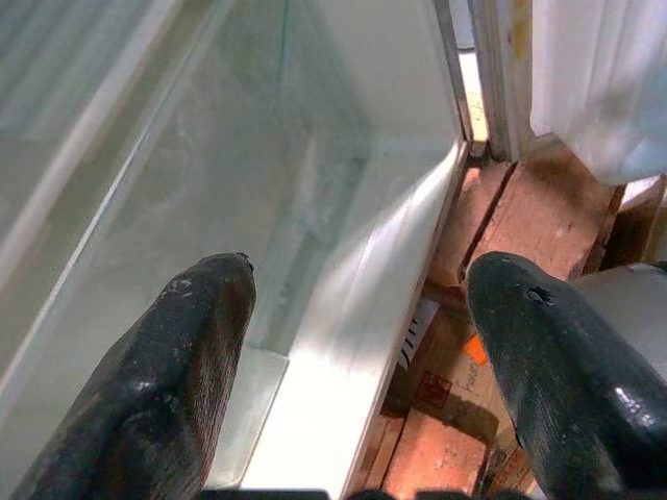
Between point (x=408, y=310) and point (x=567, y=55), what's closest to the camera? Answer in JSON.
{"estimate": "point (x=567, y=55)"}

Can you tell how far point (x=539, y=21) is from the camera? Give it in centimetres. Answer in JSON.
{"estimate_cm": 27.6}

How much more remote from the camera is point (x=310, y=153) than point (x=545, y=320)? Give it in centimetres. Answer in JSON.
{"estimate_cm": 32.7}

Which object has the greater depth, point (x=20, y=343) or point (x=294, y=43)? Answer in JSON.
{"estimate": "point (x=294, y=43)"}

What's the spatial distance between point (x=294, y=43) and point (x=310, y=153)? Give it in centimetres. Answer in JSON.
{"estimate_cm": 9.9}

